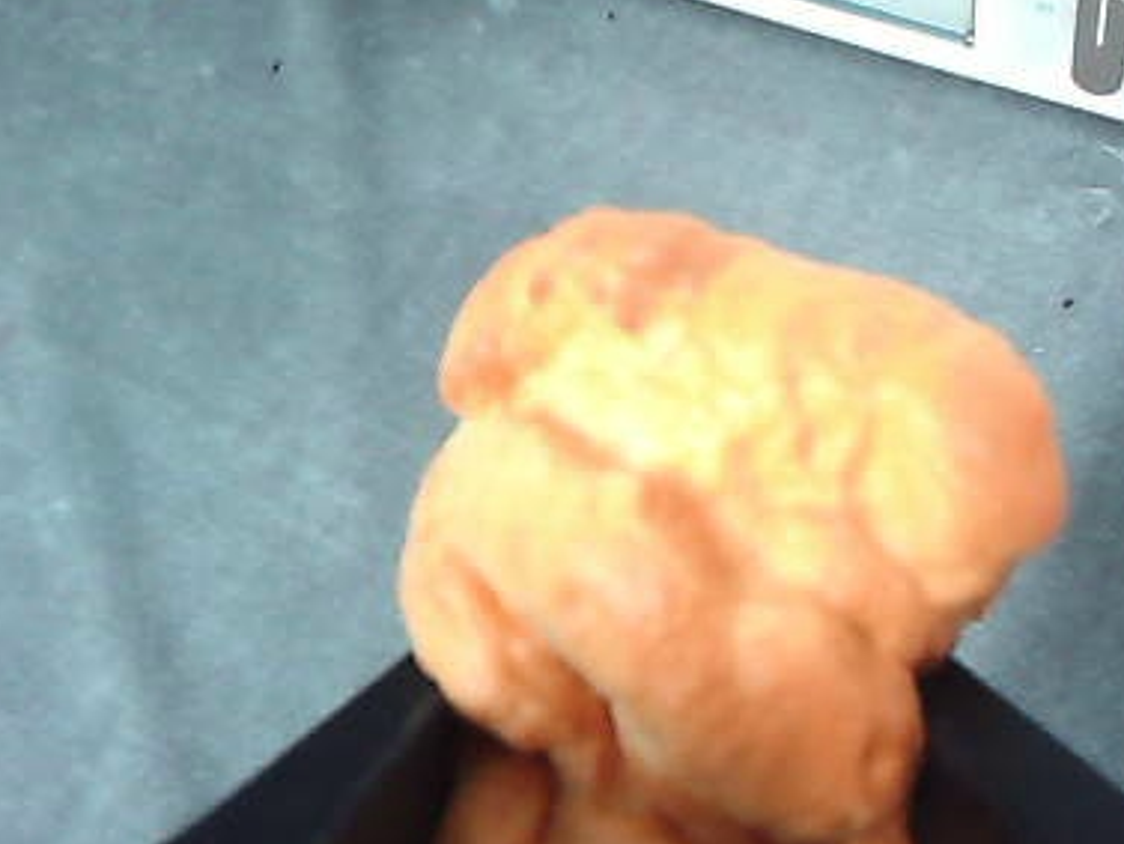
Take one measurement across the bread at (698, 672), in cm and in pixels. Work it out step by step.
Physical size ≈ 4.1 cm
Opposite edges: (402, 611), (922, 719)
Apparent size = √((922 − 402)² + (719 − 611)²) = 531 px
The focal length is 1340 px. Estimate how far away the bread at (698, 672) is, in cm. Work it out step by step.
Distance = focal length × physical size / apparent size = 1340 × 4.1 / 531 = 10.3 cm
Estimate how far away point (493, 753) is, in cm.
10.6
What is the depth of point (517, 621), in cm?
10.1
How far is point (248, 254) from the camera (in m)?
0.366
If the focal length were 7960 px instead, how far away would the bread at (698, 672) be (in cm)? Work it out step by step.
Distance = focal length × physical size / apparent size = 7960 × 4.1 / 531 = 61.5 cm
